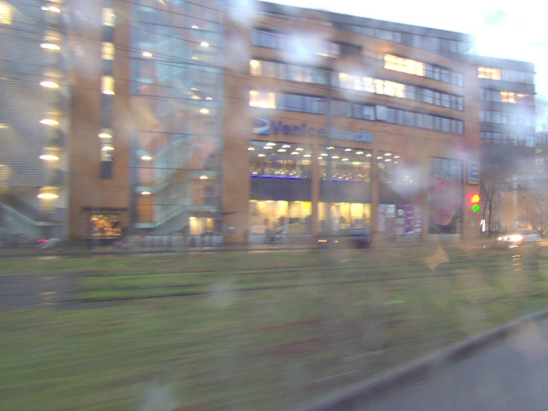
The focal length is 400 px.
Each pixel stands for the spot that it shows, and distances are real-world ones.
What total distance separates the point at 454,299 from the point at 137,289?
7235mm

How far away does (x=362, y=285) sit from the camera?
9839mm

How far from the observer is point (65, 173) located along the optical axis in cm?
3935

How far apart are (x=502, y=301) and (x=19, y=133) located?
126 feet

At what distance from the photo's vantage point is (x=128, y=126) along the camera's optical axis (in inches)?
1598

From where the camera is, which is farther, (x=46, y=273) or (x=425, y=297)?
(x=46, y=273)

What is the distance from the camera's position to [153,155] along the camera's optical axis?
128 ft

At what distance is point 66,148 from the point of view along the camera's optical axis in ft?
129

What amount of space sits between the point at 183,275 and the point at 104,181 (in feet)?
101

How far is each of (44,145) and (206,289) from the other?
2954 cm

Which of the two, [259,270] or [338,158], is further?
[259,270]

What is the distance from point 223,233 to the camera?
41682 millimetres

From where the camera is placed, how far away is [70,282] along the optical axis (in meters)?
11.1

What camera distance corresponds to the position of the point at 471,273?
11847 millimetres

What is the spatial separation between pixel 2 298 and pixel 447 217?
5074 cm

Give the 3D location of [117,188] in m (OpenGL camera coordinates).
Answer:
(-14.76, 1.50, -40.10)

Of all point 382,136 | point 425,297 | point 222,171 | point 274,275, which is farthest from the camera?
point 382,136

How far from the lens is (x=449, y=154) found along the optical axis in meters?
50.9

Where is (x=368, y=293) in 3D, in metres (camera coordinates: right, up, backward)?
(2.00, -1.79, -8.27)

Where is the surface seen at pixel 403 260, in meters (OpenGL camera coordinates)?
(5.75, -2.35, -17.31)

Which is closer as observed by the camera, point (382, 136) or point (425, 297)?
point (425, 297)

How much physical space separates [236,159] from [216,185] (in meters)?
5.09

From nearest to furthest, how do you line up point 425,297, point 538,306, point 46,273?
point 538,306 < point 425,297 < point 46,273
